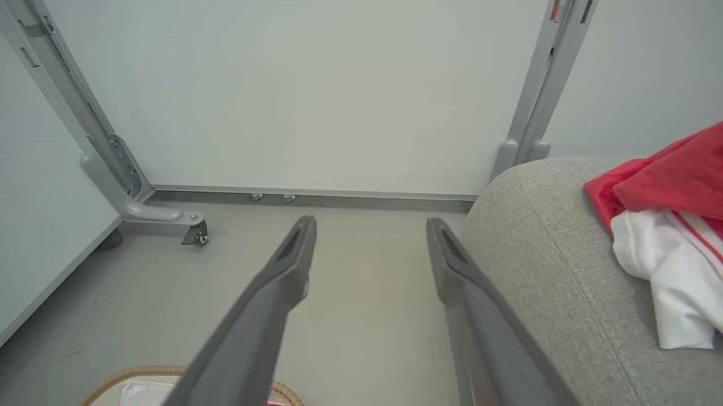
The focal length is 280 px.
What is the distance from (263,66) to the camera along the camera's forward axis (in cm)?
55.6

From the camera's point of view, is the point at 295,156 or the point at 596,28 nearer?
the point at 596,28

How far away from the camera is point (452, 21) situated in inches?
18.92

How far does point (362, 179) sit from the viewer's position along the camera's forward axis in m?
0.71

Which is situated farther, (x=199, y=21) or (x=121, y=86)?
(x=121, y=86)

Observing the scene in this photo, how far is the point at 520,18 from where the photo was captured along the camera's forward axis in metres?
0.47

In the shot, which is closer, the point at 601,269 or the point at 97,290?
the point at 601,269

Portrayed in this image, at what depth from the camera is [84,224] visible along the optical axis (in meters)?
0.59

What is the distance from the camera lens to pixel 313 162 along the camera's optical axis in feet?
2.26

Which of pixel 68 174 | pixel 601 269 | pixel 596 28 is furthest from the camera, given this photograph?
pixel 68 174

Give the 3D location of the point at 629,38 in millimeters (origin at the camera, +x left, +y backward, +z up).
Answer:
(-477, -462, 290)

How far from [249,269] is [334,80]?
0.46m

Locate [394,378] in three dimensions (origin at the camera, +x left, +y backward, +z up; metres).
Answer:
(-0.058, -0.465, -0.300)

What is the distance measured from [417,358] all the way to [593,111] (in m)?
0.60

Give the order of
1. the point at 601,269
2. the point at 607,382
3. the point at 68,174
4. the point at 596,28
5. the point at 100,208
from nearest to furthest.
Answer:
the point at 607,382 → the point at 601,269 → the point at 596,28 → the point at 68,174 → the point at 100,208

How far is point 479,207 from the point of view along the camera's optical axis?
39.6 centimetres

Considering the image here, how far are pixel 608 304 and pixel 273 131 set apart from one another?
0.64 meters

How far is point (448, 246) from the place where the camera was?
0.09 m

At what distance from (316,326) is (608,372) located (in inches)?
18.06

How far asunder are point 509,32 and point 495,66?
5.7cm

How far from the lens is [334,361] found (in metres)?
0.49

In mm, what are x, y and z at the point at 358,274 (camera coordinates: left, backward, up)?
(3, -631, -166)

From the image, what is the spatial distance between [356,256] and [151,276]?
19.23 inches
